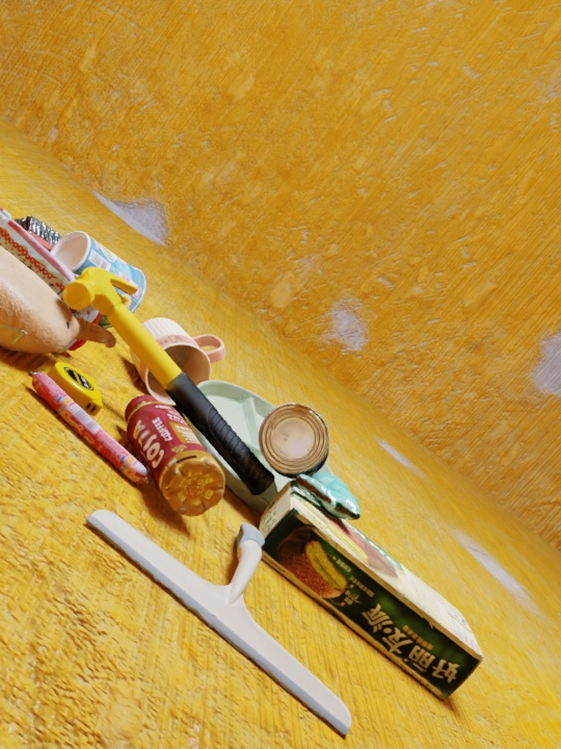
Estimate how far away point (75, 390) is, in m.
0.90
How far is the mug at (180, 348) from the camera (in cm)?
121.4
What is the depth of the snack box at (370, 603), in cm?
96.7
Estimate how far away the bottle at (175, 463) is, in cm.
90.2
